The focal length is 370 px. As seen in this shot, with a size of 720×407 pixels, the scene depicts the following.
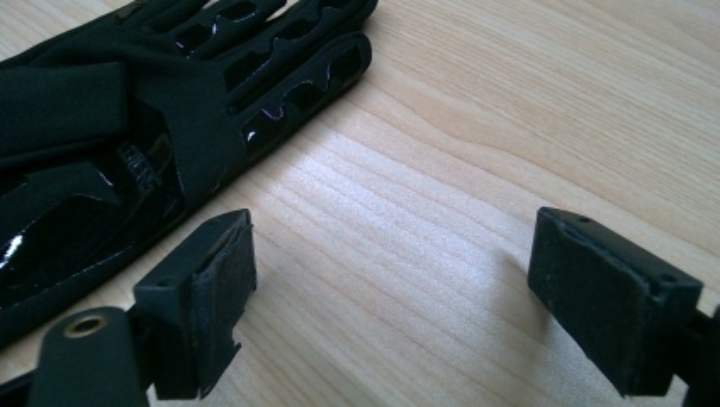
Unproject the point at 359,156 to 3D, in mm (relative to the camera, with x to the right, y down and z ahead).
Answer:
(0, -16, 124)

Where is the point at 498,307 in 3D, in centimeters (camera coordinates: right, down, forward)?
(3.8, 2.8, 10.0)

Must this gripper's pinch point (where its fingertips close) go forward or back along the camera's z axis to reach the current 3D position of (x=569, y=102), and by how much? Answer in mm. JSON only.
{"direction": "forward", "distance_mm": 24}

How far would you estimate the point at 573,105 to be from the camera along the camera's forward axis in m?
0.136

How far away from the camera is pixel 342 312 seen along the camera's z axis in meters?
0.099

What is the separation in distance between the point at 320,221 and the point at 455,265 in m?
0.042

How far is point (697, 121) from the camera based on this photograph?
0.132 m

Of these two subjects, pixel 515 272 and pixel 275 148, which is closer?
pixel 515 272

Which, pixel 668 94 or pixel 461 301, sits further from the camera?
pixel 668 94

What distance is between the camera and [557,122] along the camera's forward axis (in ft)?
0.432

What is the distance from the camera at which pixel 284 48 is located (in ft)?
0.431

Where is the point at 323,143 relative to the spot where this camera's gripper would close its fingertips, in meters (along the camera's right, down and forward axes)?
(-0.021, -0.027, 0.015)

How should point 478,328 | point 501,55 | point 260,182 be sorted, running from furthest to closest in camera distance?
point 501,55 → point 260,182 → point 478,328

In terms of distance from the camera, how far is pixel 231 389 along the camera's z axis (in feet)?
0.297

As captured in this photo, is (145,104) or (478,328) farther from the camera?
(145,104)

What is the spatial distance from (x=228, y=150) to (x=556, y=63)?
0.426ft

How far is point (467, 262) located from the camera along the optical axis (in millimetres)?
106

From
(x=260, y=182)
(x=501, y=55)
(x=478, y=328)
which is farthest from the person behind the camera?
(x=501, y=55)

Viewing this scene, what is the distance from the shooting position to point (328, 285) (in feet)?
0.338

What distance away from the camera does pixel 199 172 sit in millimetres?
115

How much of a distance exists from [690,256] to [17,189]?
0.197 m

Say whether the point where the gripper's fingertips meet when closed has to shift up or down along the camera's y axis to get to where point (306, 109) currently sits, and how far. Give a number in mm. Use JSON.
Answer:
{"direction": "up", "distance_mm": 39}

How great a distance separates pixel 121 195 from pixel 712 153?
192 millimetres

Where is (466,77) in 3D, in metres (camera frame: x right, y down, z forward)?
(0.041, -0.049, 0.143)

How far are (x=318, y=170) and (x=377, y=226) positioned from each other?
0.028 metres

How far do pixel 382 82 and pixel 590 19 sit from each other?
0.100 metres

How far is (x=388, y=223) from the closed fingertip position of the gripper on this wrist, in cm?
0.1
